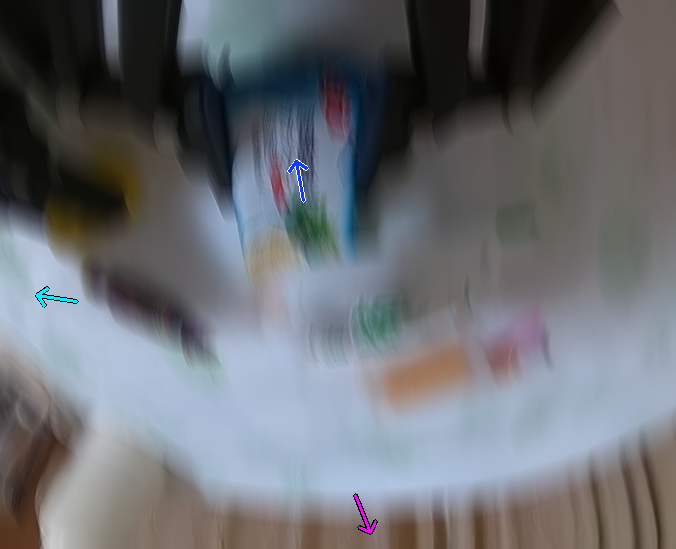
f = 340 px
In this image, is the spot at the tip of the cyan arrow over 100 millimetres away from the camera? yes
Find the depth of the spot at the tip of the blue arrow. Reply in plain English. Somewhere near 99 millimetres.
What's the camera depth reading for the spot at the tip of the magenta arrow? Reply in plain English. I'd say 547 millimetres.
